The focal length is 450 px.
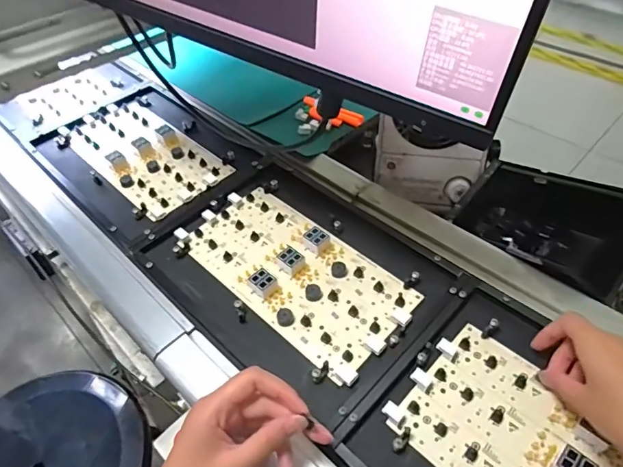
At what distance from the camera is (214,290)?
488 millimetres

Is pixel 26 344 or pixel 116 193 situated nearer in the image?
pixel 116 193

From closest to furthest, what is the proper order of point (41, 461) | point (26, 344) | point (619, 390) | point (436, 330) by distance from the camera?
point (619, 390), point (436, 330), point (41, 461), point (26, 344)

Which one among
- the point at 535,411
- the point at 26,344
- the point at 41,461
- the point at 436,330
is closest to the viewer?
the point at 535,411

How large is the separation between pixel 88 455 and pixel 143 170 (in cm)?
42.9

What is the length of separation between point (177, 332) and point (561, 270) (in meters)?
0.392

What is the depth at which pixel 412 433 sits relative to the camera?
0.378 m

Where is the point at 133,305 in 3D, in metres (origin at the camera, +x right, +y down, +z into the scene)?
(-0.187, 0.076, 0.476)

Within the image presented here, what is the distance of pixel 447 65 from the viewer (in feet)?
0.985

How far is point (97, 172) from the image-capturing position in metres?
0.619

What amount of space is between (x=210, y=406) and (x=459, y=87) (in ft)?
0.913

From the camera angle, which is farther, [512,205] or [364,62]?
[512,205]

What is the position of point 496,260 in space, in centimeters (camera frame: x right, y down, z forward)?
(20.1, 2.9, 49.3)

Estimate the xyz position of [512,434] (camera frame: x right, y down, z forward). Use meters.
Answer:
(0.166, 0.166, 0.374)

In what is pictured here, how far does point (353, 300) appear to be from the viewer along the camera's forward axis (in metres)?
0.472

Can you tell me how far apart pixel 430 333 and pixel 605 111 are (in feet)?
6.785

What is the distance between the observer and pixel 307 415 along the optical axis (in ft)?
1.051

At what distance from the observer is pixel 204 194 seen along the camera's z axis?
0.586 metres

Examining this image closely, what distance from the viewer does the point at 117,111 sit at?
72.7 centimetres

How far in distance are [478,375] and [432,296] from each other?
90 millimetres

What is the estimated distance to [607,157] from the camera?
1.759 metres

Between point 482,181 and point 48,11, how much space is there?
0.613m

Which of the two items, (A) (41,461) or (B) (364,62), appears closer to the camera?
(B) (364,62)
